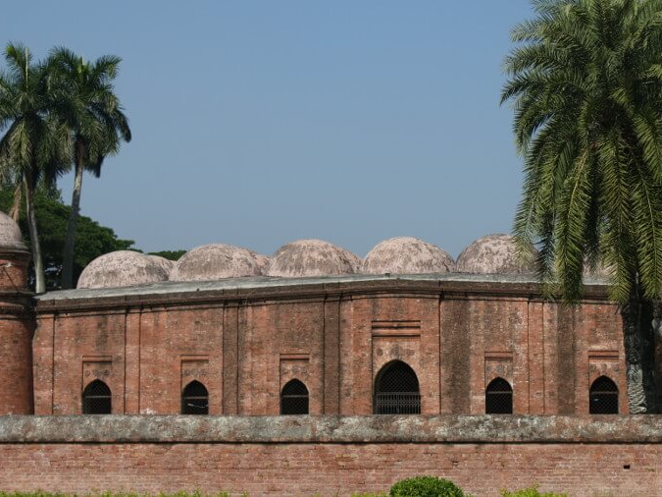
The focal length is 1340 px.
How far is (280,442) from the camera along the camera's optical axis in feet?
56.7

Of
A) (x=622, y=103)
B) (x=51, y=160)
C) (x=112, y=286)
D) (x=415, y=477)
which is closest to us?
(x=415, y=477)

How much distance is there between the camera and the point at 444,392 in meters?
28.7

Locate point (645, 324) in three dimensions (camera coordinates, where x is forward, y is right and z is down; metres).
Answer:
(22.09, 5.20, 1.25)

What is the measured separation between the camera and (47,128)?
138ft

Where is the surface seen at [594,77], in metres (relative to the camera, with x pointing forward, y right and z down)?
(20.68, 4.08, -2.65)

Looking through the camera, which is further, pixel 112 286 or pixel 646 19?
pixel 112 286

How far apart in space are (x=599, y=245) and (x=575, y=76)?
267 centimetres

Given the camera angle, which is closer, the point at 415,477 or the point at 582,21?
the point at 415,477

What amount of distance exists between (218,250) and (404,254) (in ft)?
17.0

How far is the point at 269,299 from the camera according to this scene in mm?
30029

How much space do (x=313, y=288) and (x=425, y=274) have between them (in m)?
2.53

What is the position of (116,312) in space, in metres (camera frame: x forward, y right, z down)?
(31.54, -5.07, 1.52)

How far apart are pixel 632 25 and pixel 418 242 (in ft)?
41.8

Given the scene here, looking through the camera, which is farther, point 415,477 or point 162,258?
point 162,258

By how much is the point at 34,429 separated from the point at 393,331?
1209 cm

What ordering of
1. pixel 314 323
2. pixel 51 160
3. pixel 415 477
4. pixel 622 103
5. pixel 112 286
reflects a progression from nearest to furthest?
1. pixel 415 477
2. pixel 622 103
3. pixel 314 323
4. pixel 112 286
5. pixel 51 160

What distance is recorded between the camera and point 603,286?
95.8ft

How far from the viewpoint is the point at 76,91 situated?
4308 centimetres

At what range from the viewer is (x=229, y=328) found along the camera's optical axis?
99.9 feet

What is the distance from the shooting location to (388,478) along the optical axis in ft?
55.8

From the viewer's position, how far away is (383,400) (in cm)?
2892

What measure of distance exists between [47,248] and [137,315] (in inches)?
1126
